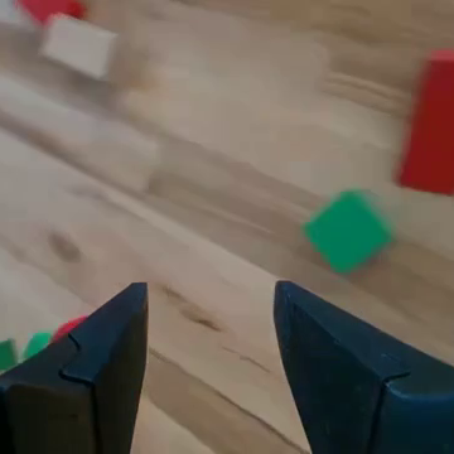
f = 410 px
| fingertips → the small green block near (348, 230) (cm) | 11.4 |
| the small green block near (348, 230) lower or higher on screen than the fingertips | higher |
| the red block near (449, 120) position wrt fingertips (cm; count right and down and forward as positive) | +11.2, -3.7, +9.3 |
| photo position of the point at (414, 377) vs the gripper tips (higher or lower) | lower |
